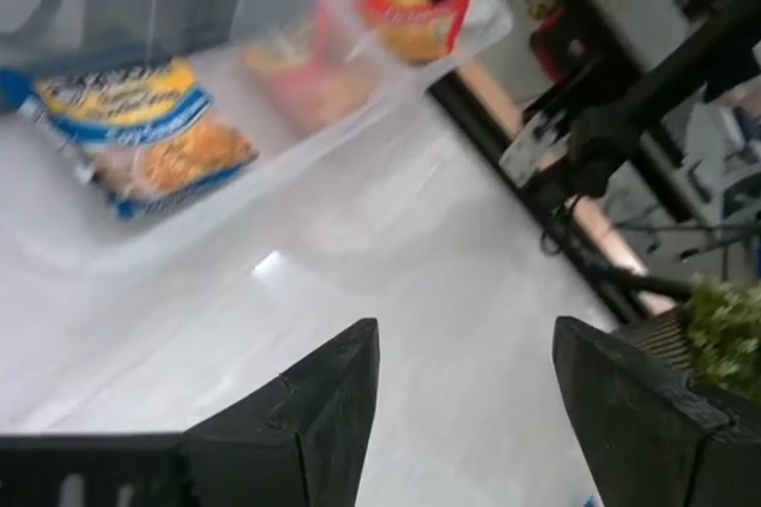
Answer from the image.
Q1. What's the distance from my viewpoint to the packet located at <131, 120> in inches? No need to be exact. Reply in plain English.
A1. The range from the camera to the packet located at <131, 120> is 13 in.

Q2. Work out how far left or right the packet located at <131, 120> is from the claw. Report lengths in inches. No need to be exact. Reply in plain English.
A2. Centering the tool tip on the packet located at <131, 120> calls for a sideways translation of 9 in to the left.

